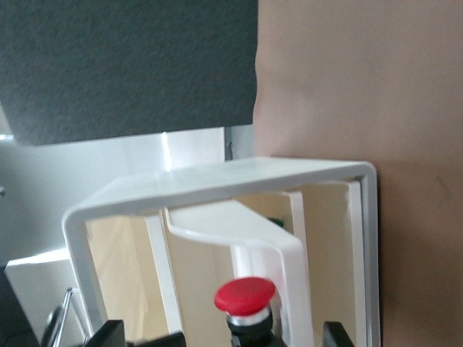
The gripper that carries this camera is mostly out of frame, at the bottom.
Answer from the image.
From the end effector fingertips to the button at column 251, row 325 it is 0.046m.
